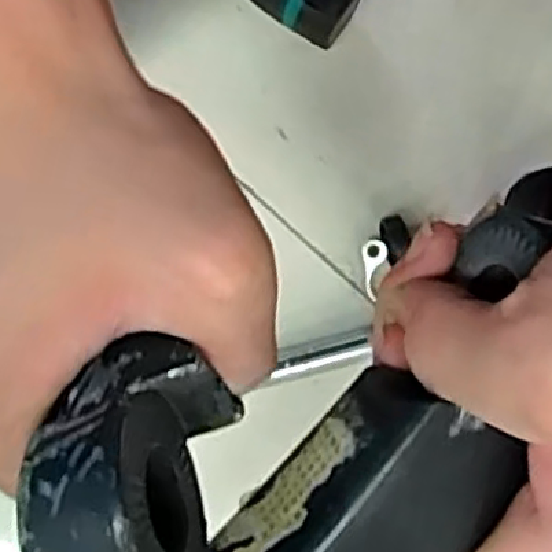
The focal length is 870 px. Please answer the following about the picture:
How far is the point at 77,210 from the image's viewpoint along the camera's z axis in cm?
17.1

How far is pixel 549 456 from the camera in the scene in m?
0.165

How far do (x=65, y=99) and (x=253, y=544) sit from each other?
0.097 metres

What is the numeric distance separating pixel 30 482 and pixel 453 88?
607 millimetres

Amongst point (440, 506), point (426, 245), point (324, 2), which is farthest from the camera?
point (324, 2)

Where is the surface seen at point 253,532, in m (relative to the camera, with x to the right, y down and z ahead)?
(-0.005, 0.050, 0.183)

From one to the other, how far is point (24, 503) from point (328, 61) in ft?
1.914

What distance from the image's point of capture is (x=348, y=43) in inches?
27.57

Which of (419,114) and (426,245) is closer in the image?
(426,245)

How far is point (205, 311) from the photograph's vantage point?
0.551 feet

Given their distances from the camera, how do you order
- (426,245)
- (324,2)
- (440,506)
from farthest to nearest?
(324,2)
(426,245)
(440,506)

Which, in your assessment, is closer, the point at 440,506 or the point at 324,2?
the point at 440,506

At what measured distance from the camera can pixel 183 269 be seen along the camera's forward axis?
16.6 centimetres

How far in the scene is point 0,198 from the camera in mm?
175

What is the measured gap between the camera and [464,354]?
15.9 cm

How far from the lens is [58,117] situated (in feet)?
0.569

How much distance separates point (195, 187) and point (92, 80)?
0.033 m

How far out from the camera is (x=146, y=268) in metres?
0.168

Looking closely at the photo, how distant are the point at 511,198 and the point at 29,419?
0.516 m

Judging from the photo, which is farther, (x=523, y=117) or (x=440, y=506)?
(x=523, y=117)

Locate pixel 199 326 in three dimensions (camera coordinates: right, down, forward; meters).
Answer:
(-0.015, 0.009, 0.172)

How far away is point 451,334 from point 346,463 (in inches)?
1.29

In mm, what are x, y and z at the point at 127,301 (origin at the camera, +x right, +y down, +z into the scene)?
(-29, 5, 172)
